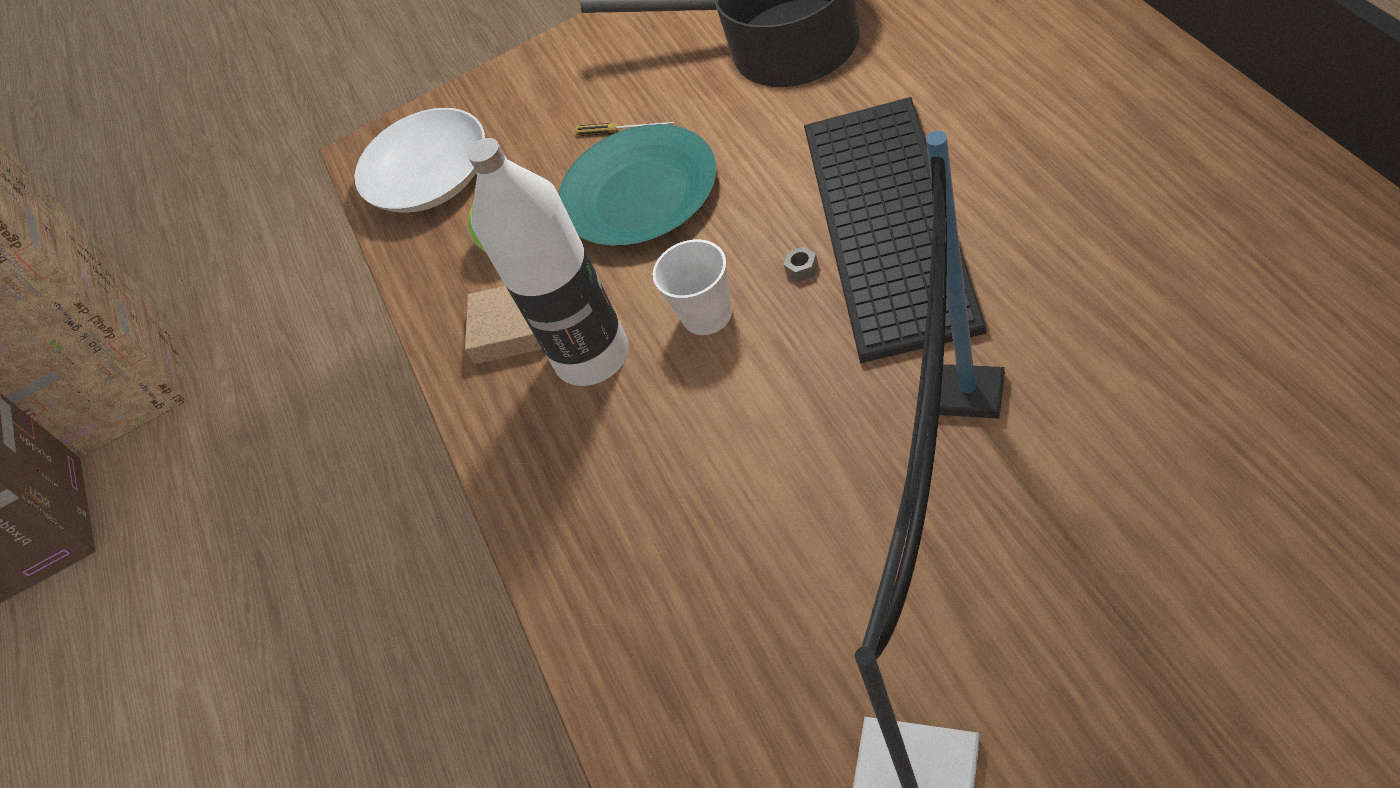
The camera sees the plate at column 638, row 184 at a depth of 1.48m.
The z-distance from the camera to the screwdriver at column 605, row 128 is 1.55m.
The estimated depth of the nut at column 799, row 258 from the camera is 1.35m.
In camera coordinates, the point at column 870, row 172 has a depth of 1.38m.
